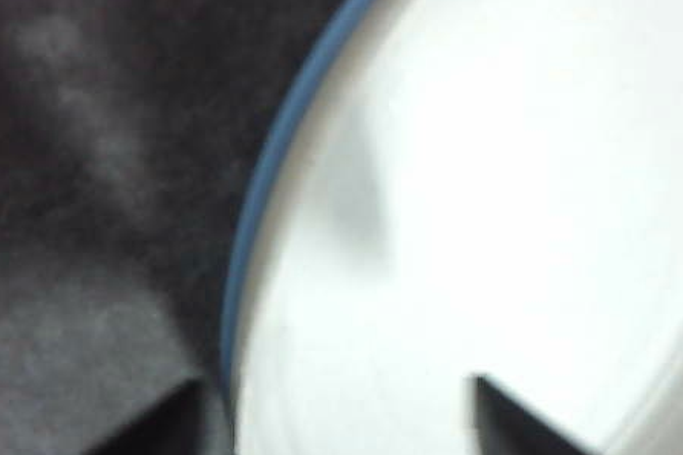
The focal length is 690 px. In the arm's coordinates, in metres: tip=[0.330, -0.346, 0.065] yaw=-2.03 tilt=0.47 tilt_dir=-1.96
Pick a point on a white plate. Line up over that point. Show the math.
White plate: at (539, 183)
Where the gripper would land: (290, 337)
Offset right in the picture ≈ 0.066 m
Offset up in the picture ≈ 0.025 m
Picture right, in the arm's axes = (cos(yaw), sin(yaw)) = (cos(-2.03), sin(-2.03)) = (-0.443, -0.896)
Picture up, in the arm's axes = (-sin(yaw), cos(yaw)) = (0.896, -0.443)
Move = offset right × picture right + offset up × picture up = 0.066 × (-0.443, -0.896) + 0.025 × (0.896, -0.443) = (-0.007, -0.070) m
New position = tip + move = (0.330, -0.346) + (-0.007, -0.070) = (0.323, -0.416) m
Length of the move = √((-0.007)² + (-0.070)²) = 0.070 m
Lined up before the move (within 0.02 m)? 0.070 ≥ 0.02, so no
